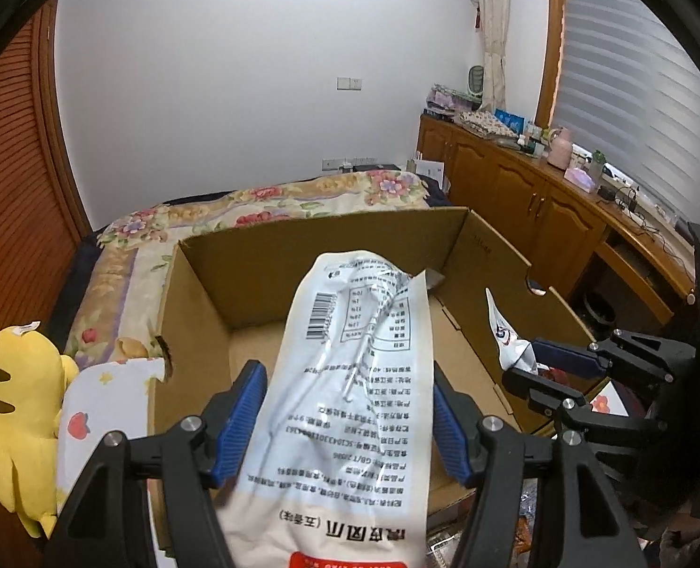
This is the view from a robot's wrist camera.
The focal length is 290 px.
> Quick sanity check: pixel <205, 217> more than 2000 millimetres out from the camera?
1: Yes 2: No
2: No
> Let me know the depth of pixel <549, 161>.
1: 1232 millimetres 2: 2286 millimetres
1: 1232 millimetres
> Determine the distance from pixel <163, 239> to pixel <377, 109>.
1: 1667 millimetres 2: 918 millimetres
1: 1667 millimetres
> Say which is nearer to the lens: pixel <579, 180> or pixel <377, 109>.
1: pixel <377, 109> 2: pixel <579, 180>
2: pixel <579, 180>
